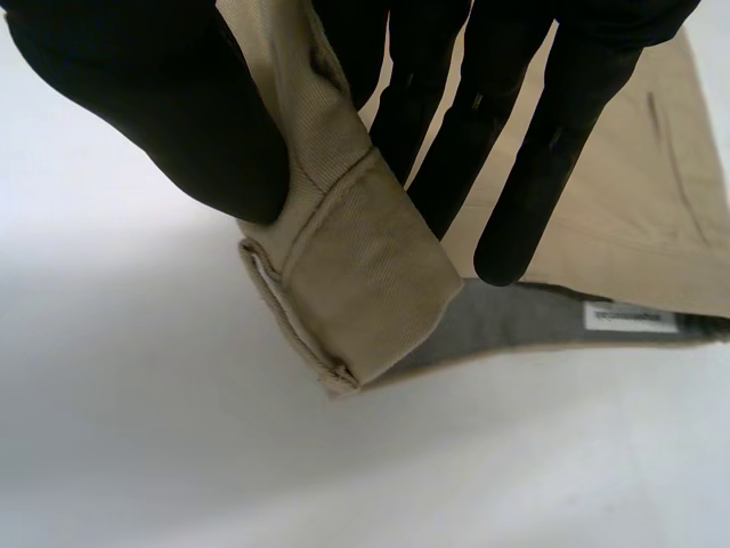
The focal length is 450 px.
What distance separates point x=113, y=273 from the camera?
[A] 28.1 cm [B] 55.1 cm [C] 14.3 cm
[A] 28.1 cm
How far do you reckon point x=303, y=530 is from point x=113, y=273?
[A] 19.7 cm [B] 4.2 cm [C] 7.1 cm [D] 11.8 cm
[A] 19.7 cm
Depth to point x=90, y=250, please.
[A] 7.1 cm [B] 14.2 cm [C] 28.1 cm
[C] 28.1 cm
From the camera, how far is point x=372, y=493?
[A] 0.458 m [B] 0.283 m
[B] 0.283 m
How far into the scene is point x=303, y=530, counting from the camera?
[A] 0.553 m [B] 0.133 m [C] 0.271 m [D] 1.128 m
[C] 0.271 m
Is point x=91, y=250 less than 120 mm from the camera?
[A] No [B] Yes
[A] No
